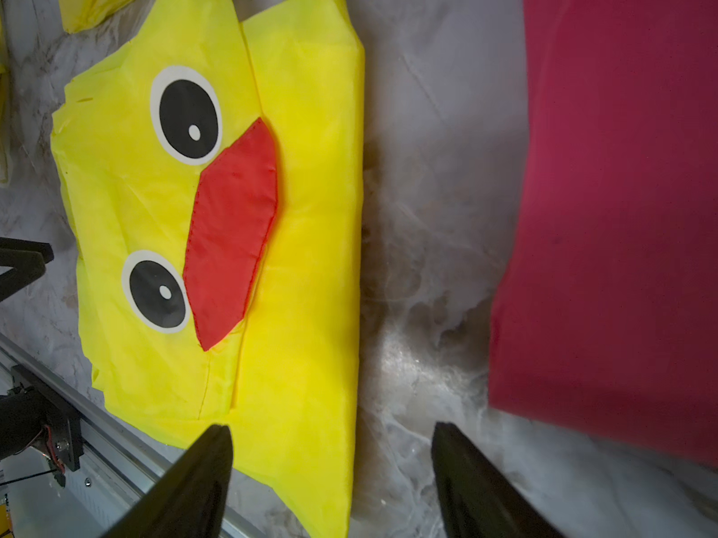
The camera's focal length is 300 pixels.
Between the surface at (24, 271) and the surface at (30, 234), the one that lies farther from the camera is the surface at (30, 234).
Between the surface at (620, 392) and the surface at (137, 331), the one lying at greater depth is the surface at (137, 331).
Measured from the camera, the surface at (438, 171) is 120 mm away.
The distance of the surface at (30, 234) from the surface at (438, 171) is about 469 mm.
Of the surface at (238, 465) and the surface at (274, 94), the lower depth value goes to the surface at (274, 94).
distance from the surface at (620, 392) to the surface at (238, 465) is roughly 196 mm
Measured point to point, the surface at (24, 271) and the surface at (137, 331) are 92 mm apart.
